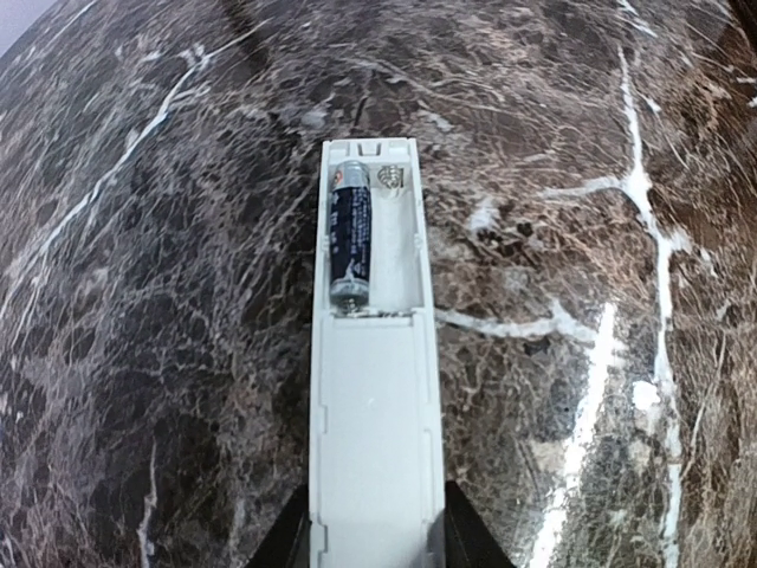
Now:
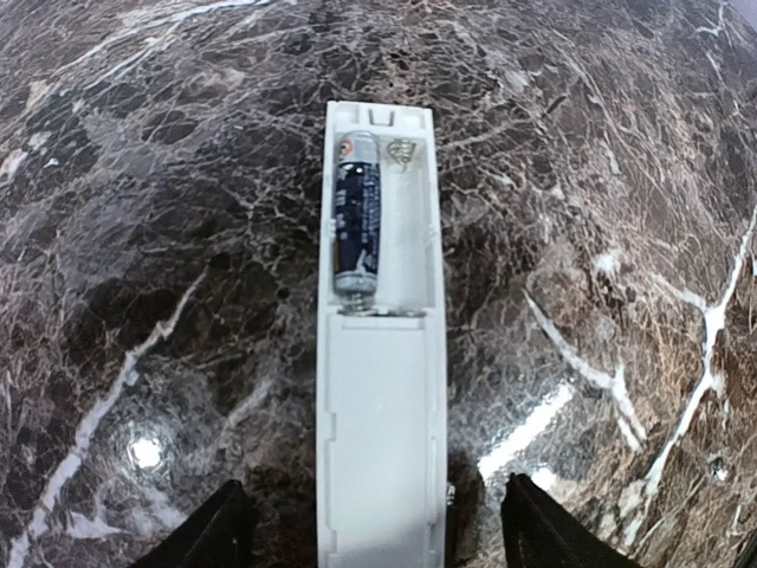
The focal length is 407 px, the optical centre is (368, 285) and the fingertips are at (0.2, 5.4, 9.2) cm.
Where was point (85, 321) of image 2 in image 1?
[99, 522]
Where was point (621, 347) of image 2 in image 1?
[543, 284]
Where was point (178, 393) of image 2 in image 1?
[185, 543]
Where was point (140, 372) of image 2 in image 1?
[153, 541]
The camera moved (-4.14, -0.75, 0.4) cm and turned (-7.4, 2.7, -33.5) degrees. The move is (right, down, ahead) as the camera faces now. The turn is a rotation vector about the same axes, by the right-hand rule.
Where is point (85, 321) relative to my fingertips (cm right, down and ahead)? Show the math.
In image 1: (99, 522)
Lens distortion: too large to triangulate
Depth ≈ 10.1 cm
Right of the camera ≈ -8.5 cm
Down from the camera ≈ 1.1 cm
From the fingertips = (right, down, depth) − fingertips = (-8.5, 1.1, 10.1) − (0.2, 5.4, 9.2) = (-8.7, -4.3, 0.9) cm
Between the fingers? no
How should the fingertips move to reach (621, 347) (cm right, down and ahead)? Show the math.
In image 1: (543, 284)
Lens distortion: too large to triangulate
Depth ≈ 12.0 cm
Right of the camera ≈ 8.7 cm
Down from the camera ≈ 2.1 cm
From the fingertips = (right, down, depth) − fingertips = (8.7, 2.1, 12.0) − (0.2, 5.4, 9.2) = (8.5, -3.3, 2.8) cm
Between the fingers? no
